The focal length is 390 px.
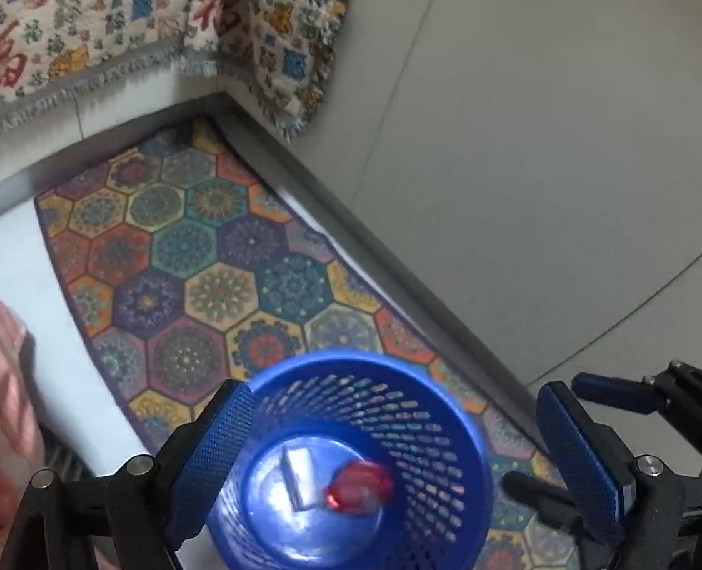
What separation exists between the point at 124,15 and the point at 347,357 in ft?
2.177

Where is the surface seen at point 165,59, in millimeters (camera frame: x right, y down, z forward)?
(-378, -440, 607)

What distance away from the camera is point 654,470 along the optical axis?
0.061 meters

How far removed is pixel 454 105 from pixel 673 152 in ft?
0.877

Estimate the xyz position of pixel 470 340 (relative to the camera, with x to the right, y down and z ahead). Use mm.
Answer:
(194, 91, 607)

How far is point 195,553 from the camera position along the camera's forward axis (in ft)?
1.302

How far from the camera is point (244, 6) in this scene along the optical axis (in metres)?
0.542

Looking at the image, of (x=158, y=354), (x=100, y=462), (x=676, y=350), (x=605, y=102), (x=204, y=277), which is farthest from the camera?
(x=204, y=277)

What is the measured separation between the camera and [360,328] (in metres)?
0.660

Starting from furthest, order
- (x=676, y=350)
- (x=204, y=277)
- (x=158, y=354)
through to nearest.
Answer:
(x=204, y=277) → (x=158, y=354) → (x=676, y=350)

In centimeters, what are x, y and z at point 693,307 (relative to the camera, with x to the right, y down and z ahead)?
(38.7, 2.6, 31.2)

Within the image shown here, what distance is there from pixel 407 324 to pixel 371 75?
0.424 m

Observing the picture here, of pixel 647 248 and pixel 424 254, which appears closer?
pixel 647 248

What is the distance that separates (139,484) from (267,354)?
53.7 centimetres

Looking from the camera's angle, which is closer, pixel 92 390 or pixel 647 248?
pixel 647 248

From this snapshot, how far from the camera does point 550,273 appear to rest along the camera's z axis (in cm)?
44.5

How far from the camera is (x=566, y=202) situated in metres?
0.386

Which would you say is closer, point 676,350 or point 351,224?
point 676,350

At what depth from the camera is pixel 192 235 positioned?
0.676 m

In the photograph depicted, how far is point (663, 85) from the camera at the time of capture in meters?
0.242

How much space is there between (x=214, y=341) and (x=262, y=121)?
421 mm

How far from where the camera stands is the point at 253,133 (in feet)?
2.564

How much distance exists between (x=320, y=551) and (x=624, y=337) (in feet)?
1.553
